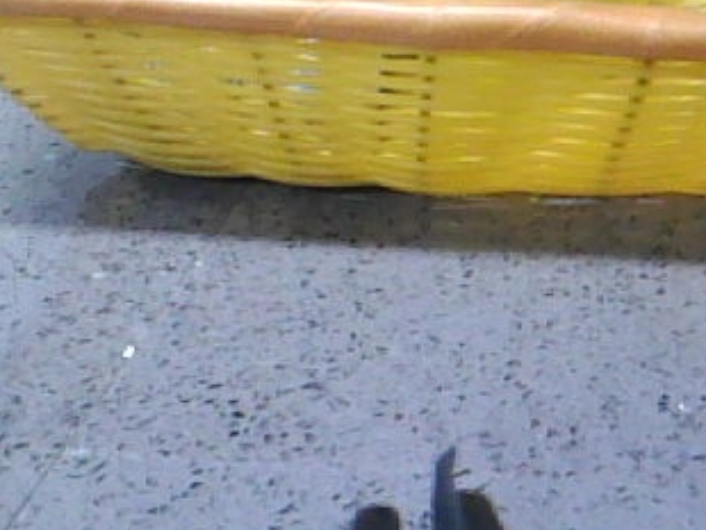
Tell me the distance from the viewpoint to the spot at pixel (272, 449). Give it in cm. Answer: 21.7cm
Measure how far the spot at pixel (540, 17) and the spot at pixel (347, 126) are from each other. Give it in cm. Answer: 5.7cm
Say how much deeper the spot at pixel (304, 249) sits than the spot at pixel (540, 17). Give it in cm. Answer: 4.7cm
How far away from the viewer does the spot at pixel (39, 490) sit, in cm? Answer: 21.1cm
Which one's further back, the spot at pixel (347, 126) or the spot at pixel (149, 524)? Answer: the spot at pixel (347, 126)
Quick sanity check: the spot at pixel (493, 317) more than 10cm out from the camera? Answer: yes
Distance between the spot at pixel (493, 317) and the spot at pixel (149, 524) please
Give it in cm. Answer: 8.9cm
